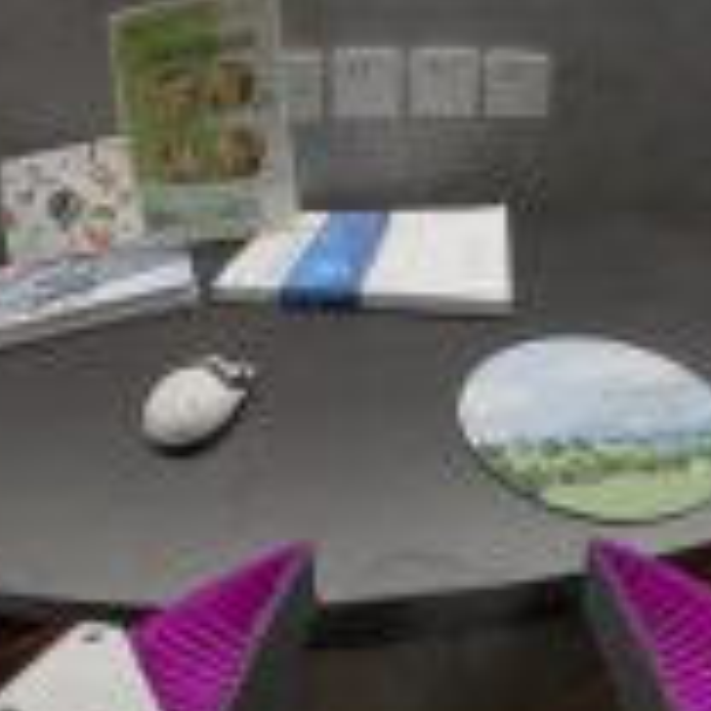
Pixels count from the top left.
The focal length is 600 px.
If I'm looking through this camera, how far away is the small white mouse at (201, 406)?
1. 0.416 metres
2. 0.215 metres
1. 0.416 metres
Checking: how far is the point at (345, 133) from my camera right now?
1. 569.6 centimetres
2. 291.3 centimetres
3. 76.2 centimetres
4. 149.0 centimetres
3. 76.2 centimetres
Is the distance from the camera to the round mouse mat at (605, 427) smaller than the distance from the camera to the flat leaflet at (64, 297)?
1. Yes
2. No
1. Yes
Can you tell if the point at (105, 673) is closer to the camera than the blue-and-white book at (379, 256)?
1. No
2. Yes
2. Yes
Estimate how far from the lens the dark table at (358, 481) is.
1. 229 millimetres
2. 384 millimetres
2. 384 millimetres
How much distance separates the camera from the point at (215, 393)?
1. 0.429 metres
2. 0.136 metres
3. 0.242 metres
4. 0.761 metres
1. 0.429 metres
